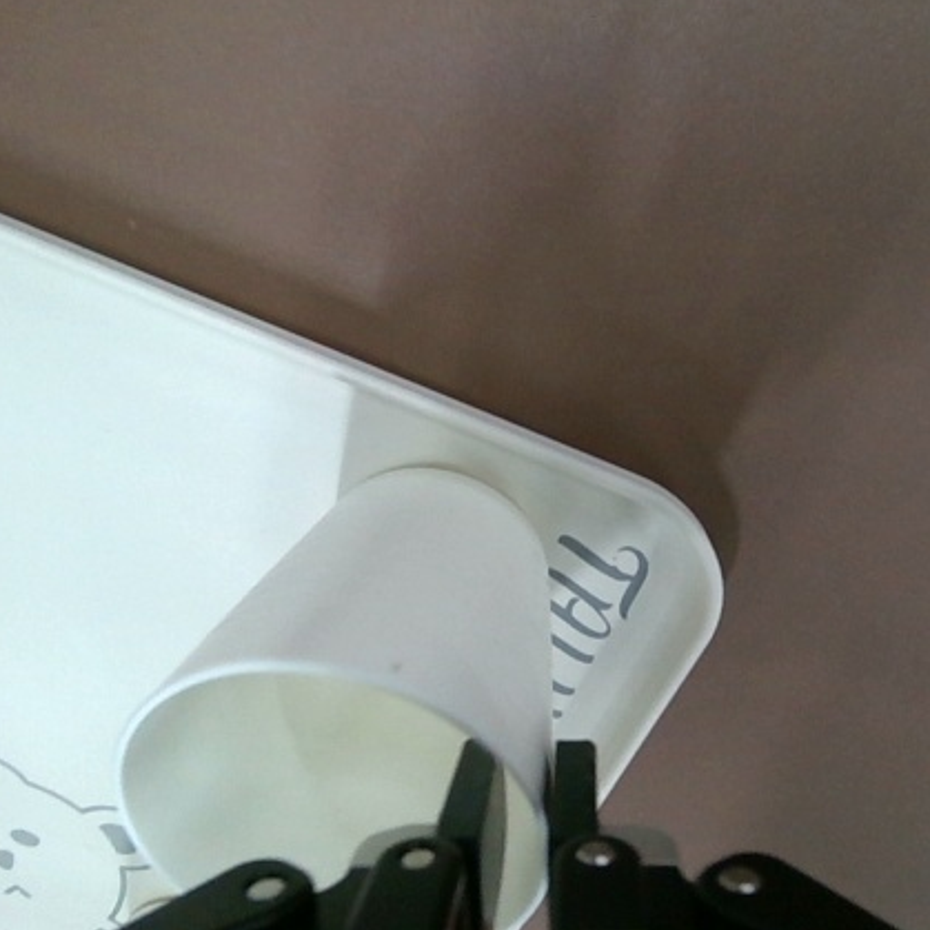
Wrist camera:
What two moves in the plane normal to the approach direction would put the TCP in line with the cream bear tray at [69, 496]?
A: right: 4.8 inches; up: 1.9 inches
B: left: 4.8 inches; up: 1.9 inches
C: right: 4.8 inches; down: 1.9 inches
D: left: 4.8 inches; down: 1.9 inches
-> B: left: 4.8 inches; up: 1.9 inches
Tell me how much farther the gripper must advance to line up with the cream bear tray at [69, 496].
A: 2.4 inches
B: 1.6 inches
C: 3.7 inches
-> A: 2.4 inches
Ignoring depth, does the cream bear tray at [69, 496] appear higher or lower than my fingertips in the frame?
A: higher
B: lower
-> A: higher
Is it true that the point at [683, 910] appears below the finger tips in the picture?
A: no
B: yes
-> B: yes
